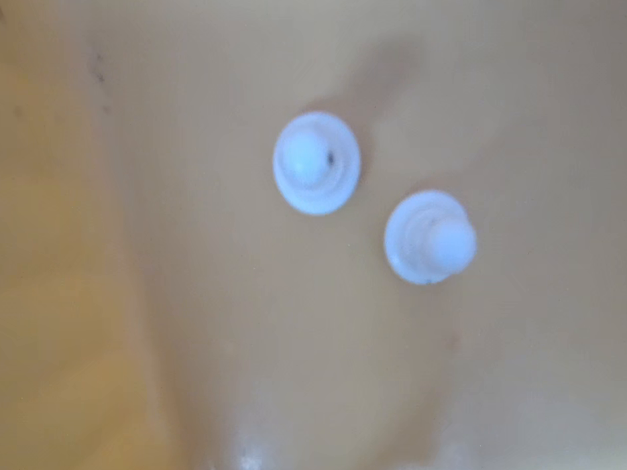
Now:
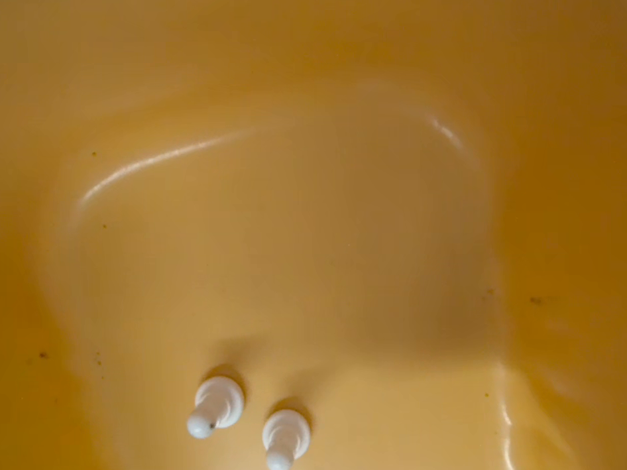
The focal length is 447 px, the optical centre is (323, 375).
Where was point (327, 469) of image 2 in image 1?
[478, 311]
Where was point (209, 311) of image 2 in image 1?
out of view
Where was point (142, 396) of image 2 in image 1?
[177, 146]
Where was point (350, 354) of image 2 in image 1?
[562, 93]
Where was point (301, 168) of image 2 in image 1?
out of view
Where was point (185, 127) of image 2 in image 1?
out of view
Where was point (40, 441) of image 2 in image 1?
out of view
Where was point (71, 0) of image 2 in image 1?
out of view
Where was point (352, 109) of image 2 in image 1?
out of view
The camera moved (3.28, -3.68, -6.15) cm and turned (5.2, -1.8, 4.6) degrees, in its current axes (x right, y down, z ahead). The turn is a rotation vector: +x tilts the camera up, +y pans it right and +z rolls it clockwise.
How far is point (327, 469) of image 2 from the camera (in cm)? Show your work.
Match in image 1: (478, 311)
Lens distortion: small, but non-square pixels can throw off triangulation
Depth ≈ 15.3 cm
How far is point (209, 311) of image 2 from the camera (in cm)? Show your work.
Match in image 1: out of view, so can't triangulate
Depth ≈ 14.2 cm
